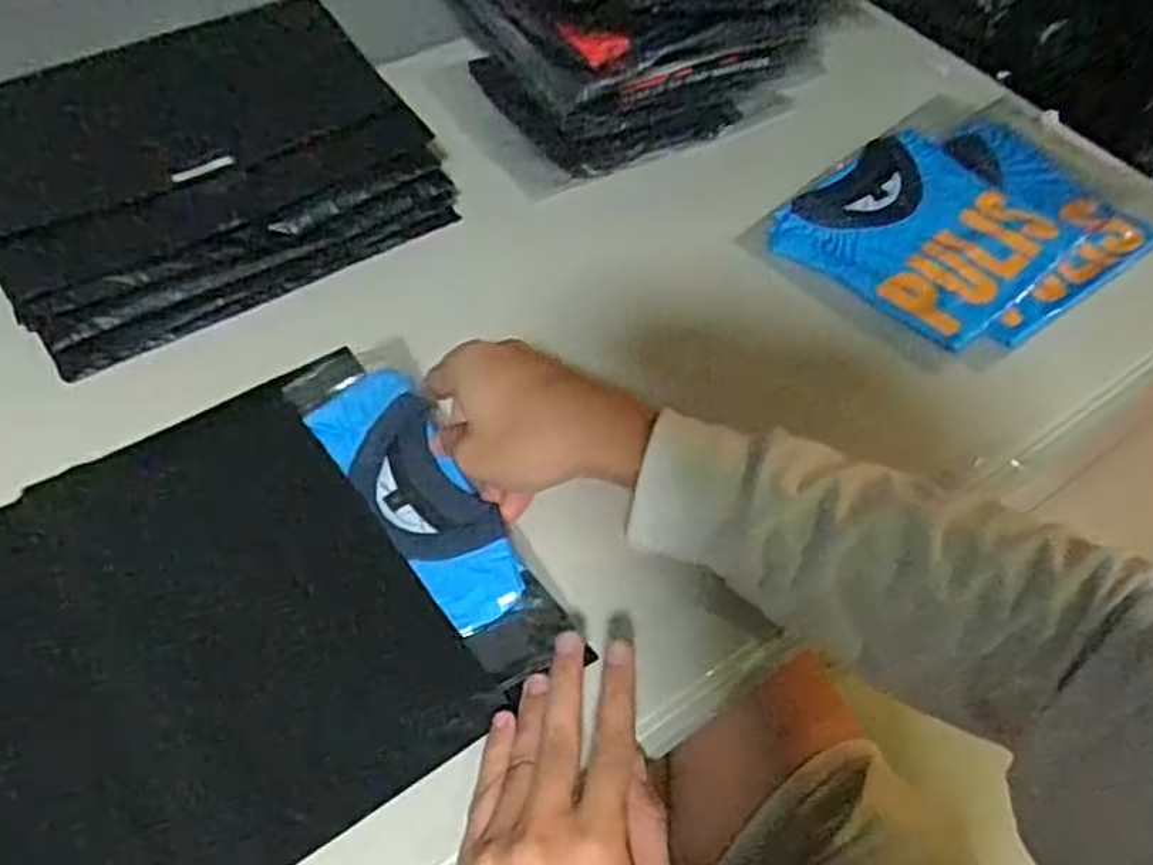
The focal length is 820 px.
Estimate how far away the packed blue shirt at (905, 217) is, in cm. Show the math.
Opposite edges: (852, 297), (1016, 136)
Actual span ≈ 16.7 cm
Span in the image = √((1016 − 852)² + (297 − 136)²) = 230 px
Distance from the camera = focal length × actual span ÷ span in the image = 820 × 16.7 ÷ 230 = 59.5 cm
